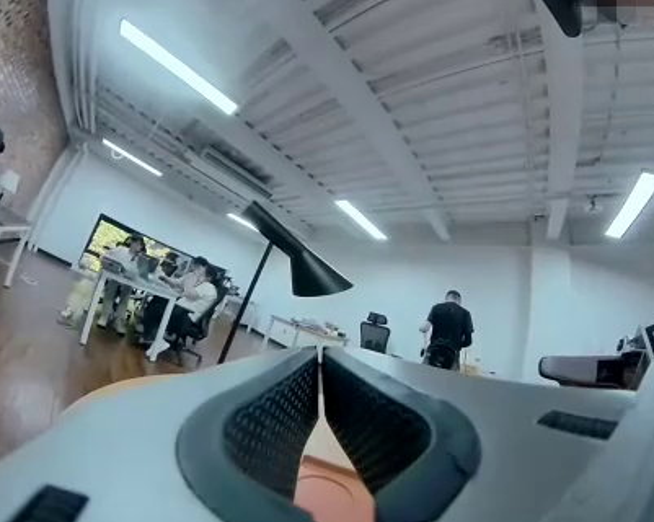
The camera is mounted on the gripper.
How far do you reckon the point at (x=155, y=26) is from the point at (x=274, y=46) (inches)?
about 51.3 in

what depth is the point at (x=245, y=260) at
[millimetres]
about 5861 mm

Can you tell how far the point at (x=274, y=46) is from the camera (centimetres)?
about 156.2 cm

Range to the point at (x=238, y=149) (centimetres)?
about 286.2 cm

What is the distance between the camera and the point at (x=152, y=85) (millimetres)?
about 2157 mm

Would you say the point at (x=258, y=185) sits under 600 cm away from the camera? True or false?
true

